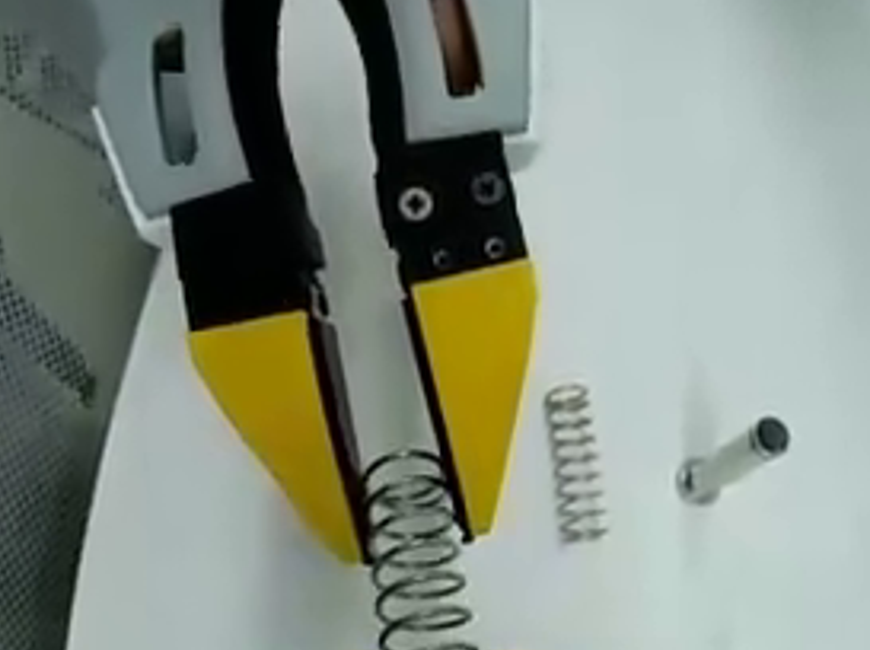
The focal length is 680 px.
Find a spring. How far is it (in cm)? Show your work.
Location: (568, 406)
Edges: (566, 387), (583, 539)
Size in pixels = √((583 - 566)² + (539 - 387)²) = 153 px
Real size ≈ 5.3 cm
Distance = focal length × real size / size in pixels = 680 × 5.3 / 153 = 23.6 cm
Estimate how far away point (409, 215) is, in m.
0.116
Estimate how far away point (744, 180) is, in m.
0.272
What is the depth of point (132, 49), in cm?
10.7
